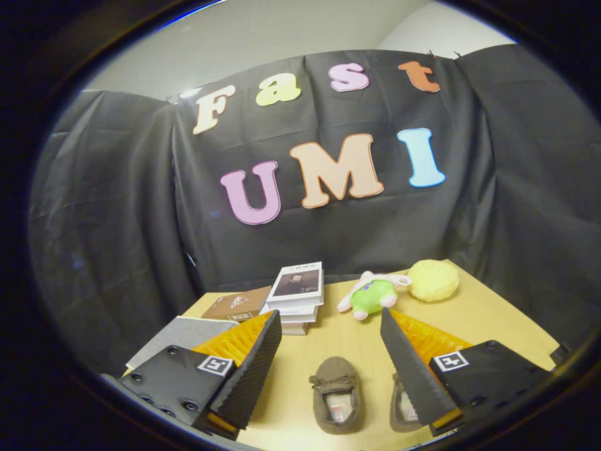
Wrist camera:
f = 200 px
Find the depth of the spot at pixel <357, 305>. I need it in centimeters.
Roughly 51.7 centimeters.
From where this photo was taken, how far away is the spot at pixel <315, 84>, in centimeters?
Maybe 76.2 centimeters.
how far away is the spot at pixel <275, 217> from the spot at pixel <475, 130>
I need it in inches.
approx 44.4 inches
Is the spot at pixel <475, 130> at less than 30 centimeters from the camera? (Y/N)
N
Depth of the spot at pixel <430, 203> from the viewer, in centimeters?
76.2 centimeters from the camera.
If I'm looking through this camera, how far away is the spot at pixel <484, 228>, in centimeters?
That's 69.3 centimeters.
